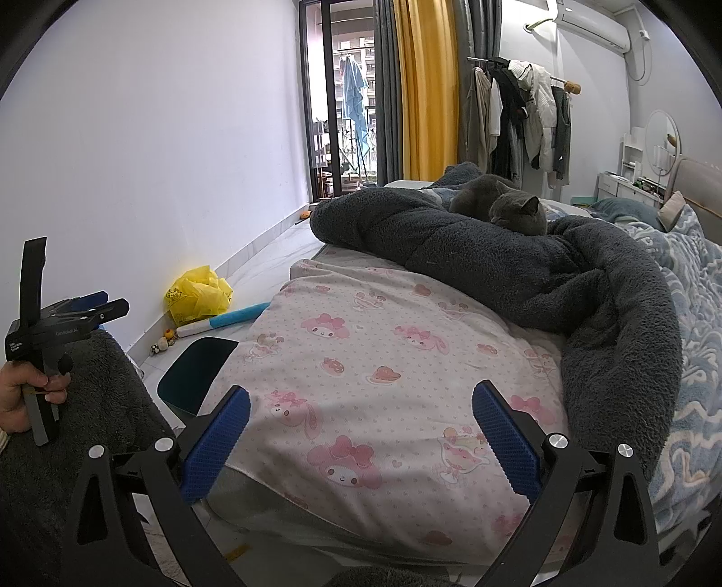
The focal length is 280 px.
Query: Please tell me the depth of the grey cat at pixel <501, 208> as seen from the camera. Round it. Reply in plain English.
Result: Around 0.44 m.
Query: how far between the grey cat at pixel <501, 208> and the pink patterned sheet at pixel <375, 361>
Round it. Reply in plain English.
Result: My estimate is 0.36 m.
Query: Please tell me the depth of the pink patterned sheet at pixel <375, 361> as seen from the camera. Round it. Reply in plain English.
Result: I'd say 0.32 m.
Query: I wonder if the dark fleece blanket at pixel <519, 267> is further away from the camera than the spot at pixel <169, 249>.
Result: no
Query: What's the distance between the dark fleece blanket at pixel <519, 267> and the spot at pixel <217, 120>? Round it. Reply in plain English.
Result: Around 1.64 m, point to point.
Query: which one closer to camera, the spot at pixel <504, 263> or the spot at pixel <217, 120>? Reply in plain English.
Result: The spot at pixel <504, 263>, I think.
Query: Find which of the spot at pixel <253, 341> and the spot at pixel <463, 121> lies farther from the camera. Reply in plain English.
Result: Probably the spot at pixel <463, 121>.
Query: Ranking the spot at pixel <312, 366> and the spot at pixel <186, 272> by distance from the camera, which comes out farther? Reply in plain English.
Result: That's the spot at pixel <186, 272>.
